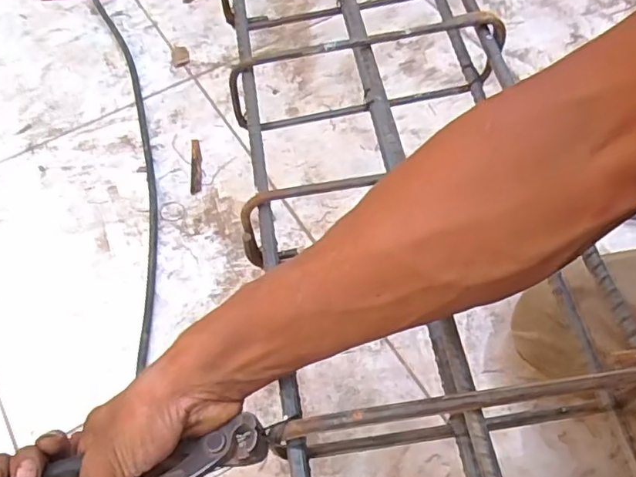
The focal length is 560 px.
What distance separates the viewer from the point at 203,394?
0.32 meters

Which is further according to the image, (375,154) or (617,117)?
(375,154)

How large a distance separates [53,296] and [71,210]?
0.13 m

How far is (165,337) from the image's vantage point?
0.63 m

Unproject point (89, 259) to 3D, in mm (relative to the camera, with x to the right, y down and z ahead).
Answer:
(-281, 26, 675)

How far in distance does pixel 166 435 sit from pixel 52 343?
1.212 ft

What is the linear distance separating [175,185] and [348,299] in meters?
0.50

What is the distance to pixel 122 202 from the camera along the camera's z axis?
2.371 ft

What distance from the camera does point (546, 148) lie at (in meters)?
0.26

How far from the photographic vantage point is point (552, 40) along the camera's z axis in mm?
892

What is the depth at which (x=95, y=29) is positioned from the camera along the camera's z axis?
0.87 meters

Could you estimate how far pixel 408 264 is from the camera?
28.1 centimetres

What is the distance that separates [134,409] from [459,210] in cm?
21.0

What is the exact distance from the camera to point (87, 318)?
2.075 ft

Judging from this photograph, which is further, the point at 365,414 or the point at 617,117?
the point at 365,414

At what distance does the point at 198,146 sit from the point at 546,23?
58.6 cm

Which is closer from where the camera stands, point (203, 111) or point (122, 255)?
point (122, 255)

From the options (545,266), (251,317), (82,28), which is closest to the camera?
(545,266)

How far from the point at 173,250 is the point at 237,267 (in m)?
0.08

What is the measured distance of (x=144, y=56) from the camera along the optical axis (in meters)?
0.85

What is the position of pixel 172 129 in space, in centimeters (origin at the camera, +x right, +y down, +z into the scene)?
(-20.6, -15.3, 78.5)

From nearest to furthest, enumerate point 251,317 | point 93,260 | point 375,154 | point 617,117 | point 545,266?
point 617,117 → point 545,266 → point 251,317 → point 93,260 → point 375,154

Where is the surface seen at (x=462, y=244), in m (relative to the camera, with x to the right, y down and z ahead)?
(0.069, 0.003, 0.275)
